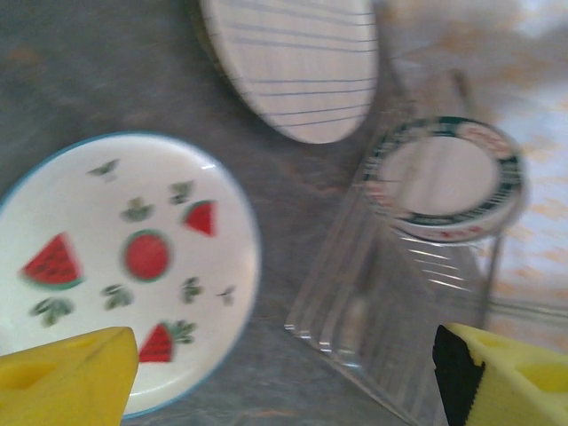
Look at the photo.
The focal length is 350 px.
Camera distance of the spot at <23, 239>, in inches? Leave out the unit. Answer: 8.3
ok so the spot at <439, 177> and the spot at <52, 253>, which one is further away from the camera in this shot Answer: spot at <439, 177>
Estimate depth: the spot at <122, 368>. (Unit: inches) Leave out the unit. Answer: 3.5
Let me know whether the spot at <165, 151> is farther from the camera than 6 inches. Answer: Yes.
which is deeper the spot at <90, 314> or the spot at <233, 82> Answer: spot at <233, 82>
